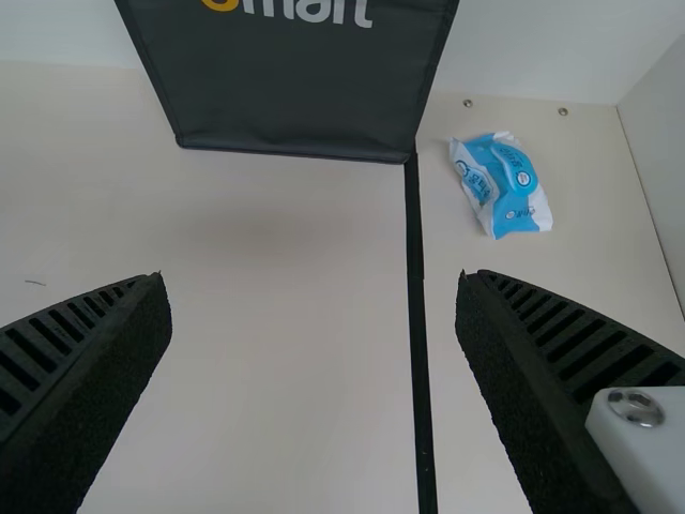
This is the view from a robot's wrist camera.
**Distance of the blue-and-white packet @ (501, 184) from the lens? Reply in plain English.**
Seen from the camera, the blue-and-white packet @ (501, 184) lies at a depth of 465 mm.

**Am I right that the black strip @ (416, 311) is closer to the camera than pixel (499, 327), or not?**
no

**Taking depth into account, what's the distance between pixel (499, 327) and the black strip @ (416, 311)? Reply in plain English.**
The 3D distance between pixel (499, 327) and the black strip @ (416, 311) comes to 372 mm.

